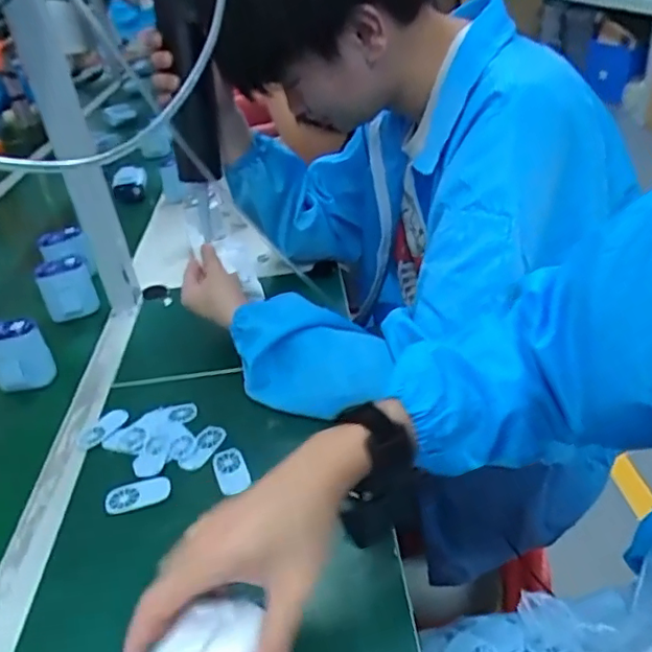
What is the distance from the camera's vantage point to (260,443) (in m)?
0.61

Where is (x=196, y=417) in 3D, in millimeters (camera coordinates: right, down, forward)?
(-142, 100, 655)

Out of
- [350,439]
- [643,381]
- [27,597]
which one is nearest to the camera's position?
[643,381]

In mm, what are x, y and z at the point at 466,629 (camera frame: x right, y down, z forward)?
(107, 232, 456)

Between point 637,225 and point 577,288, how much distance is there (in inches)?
2.68

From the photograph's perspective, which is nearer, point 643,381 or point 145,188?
point 643,381

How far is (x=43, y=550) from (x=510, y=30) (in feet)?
2.17

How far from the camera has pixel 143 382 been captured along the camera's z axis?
0.73 m

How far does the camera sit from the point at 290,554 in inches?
14.64

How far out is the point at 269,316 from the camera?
663mm

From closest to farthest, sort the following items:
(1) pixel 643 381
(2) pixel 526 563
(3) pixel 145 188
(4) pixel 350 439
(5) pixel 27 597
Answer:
(1) pixel 643 381
(4) pixel 350 439
(5) pixel 27 597
(2) pixel 526 563
(3) pixel 145 188

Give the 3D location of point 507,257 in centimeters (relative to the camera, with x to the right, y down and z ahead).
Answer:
(16.5, -6.2, 54.5)

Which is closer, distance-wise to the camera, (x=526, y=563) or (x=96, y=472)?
(x=96, y=472)

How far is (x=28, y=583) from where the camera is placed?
49.3cm

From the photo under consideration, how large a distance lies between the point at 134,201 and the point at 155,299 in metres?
0.58

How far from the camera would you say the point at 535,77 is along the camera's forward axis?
0.56 metres

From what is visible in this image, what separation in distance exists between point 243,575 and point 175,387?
0.38 m

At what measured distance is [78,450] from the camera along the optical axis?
63.1 cm

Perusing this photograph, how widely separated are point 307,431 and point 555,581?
459 mm

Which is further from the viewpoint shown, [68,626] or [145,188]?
[145,188]

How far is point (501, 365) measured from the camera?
42.8cm

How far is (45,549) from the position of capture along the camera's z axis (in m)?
0.51

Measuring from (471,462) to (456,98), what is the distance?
1.207ft
